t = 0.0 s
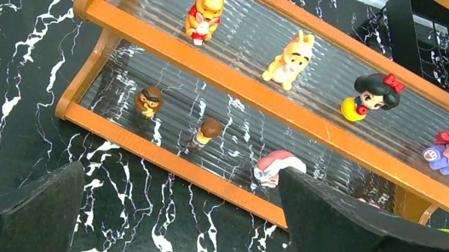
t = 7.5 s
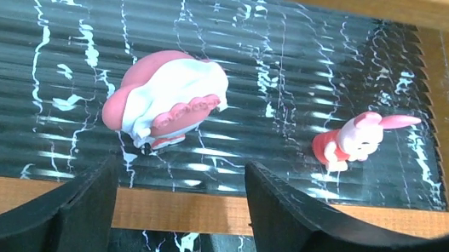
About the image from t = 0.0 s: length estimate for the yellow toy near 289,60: 0.051 m
